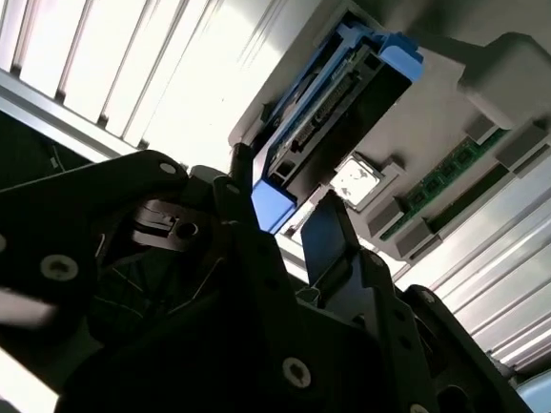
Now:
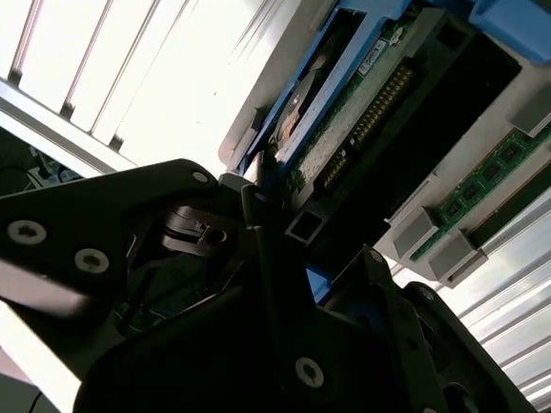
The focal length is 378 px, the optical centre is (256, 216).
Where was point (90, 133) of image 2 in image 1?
[121, 138]
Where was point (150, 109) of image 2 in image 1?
[170, 115]
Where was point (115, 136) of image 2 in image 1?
[142, 140]
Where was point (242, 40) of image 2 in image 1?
[244, 52]
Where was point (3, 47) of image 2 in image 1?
[51, 73]
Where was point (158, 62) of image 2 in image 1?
[175, 77]
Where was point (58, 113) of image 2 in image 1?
[95, 123]
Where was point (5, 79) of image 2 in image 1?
[52, 98]
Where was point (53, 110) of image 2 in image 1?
[91, 120]
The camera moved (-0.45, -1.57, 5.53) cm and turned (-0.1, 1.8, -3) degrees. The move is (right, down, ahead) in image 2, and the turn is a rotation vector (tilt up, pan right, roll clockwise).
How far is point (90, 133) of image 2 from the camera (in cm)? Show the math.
Same point in image 1: (121, 138)
Lens distortion: small
With the camera's turn undone = (121, 138) rotated by (0.1, -1.8, 3) degrees = (112, 129)
Shift in x = 112 - 90 = 22 px
Pixels from centre = 112 - 256 = -144 px
Depth = (focal length * move right - pixels from centre * move ahead) / shift = (378 * (-0.45) - (-144) * 5.53) / 22 = (-170.1 - (-796.32)) / 22 = 626.22 / 22 = 28.5 cm
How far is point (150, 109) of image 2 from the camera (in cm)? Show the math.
Same point in image 1: (170, 115)
Lens distortion: small
With the camera's turn undone = (170, 115) rotated by (0.1, -1.8, 3) degrees = (163, 109)
Shift in x = 163 - 150 = 13 px
Pixels from centre = 163 - 256 = -93 px
Depth = (focal length * move right - pixels from centre * move ahead) / shift = (378 * (-0.45) - (-93) * 5.53) / 13 = (-170.1 - (-514.29)) / 13 = 344.19 / 13 = 26.5 cm
